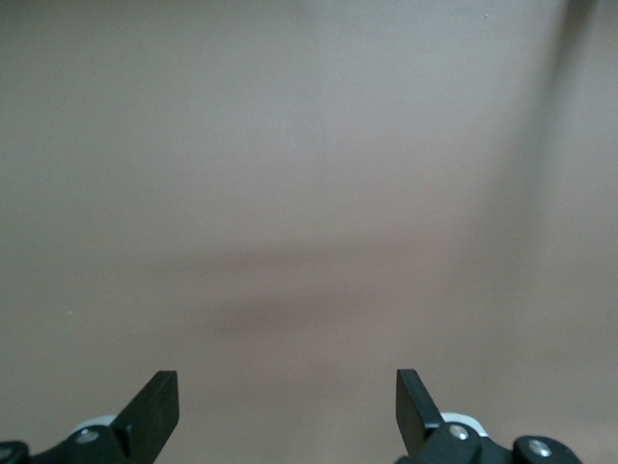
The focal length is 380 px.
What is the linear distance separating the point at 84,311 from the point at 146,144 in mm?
275

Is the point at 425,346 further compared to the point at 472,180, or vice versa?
the point at 425,346

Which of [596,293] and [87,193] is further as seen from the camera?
[596,293]

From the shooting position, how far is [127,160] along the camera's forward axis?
54.2cm

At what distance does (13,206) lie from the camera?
1.770 feet

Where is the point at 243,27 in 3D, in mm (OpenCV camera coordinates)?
(-96, -294, 524)

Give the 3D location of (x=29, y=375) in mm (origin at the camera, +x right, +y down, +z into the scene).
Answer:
(-443, 218, 582)

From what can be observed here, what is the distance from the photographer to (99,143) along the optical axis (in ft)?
1.754

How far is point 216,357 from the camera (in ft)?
1.975

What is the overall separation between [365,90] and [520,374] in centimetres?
55.0

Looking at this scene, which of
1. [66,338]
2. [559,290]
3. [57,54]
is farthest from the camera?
[559,290]

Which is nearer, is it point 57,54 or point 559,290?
point 57,54

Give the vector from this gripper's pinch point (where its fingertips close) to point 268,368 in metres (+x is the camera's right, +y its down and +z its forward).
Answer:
(-0.060, 0.155, 0.448)

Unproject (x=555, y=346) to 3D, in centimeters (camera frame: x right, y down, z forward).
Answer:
(42.6, 19.3, 64.8)

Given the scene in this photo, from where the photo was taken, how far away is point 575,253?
0.622 meters

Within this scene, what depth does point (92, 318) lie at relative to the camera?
57.6cm

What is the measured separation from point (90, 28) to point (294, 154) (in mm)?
327

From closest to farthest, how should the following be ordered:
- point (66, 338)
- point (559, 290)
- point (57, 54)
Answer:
point (57, 54)
point (66, 338)
point (559, 290)

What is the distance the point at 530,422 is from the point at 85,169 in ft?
2.800

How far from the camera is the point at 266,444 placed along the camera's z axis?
0.635 meters

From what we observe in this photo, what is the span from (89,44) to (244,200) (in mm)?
299

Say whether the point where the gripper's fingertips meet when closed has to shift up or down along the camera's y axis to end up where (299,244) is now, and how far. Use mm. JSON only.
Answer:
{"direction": "up", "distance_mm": 50}

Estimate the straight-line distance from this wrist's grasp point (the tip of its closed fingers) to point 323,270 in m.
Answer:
0.429

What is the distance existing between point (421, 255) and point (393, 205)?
0.095m

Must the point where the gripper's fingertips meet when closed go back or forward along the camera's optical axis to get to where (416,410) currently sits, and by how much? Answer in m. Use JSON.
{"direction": "back", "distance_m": 0.046}

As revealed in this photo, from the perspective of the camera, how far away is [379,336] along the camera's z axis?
0.618m

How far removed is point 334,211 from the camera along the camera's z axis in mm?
578
